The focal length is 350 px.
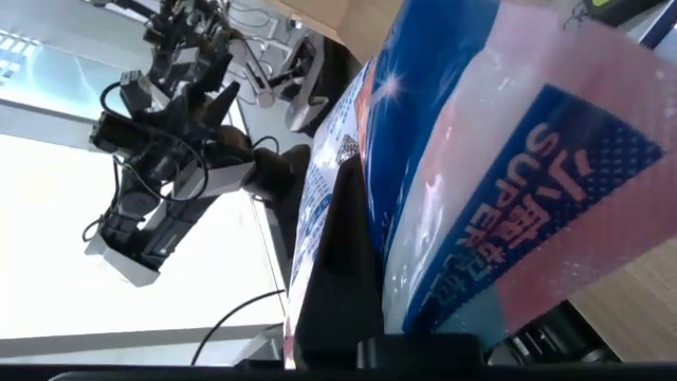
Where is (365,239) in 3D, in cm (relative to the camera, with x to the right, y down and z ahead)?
(0.6, 1.2, 8.1)

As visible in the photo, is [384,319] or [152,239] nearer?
[384,319]

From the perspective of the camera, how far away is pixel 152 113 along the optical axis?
0.445m

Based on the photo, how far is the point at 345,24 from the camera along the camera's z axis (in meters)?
0.772

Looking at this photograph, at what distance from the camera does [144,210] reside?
50.5 cm

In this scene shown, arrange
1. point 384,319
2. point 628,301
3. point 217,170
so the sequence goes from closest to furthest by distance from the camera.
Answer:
point 384,319
point 628,301
point 217,170

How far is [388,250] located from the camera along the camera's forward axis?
0.246 ft

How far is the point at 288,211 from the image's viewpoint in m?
0.580

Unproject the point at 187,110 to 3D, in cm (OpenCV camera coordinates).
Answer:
(-19.9, -10.3, 45.5)

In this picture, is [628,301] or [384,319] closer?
[384,319]

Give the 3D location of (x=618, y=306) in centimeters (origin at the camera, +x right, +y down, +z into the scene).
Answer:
(23.4, 9.9, 28.9)

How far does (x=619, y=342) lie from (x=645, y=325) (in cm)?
2.4

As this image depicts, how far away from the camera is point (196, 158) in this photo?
1.566ft

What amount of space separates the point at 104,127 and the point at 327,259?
45.4 centimetres

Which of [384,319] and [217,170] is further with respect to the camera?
[217,170]

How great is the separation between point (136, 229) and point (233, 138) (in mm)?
208

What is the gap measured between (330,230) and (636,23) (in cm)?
37.7

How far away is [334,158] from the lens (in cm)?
12.5

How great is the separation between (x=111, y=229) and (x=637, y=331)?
0.637 m

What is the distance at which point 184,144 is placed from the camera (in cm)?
46.3

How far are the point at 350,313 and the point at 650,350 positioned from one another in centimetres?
32.7

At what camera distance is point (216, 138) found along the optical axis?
485mm

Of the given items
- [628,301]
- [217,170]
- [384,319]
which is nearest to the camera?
[384,319]
